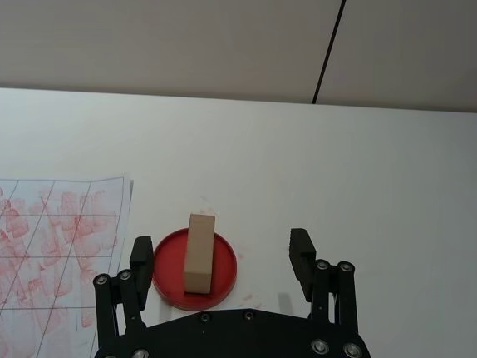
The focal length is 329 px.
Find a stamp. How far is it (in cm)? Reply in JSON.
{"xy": [198, 251], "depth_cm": 22.2}
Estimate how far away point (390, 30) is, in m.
0.350
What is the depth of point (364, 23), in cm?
34.6
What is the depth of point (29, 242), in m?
0.259
